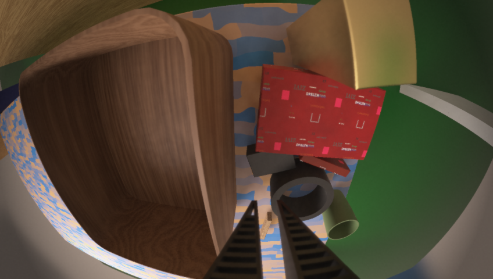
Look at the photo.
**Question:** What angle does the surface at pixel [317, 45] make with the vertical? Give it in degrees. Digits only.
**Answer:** 0

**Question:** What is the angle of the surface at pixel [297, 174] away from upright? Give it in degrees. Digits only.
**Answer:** 0

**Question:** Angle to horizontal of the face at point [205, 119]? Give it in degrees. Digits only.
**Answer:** 90

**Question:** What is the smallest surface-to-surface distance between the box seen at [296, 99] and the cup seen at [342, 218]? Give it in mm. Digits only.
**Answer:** 99

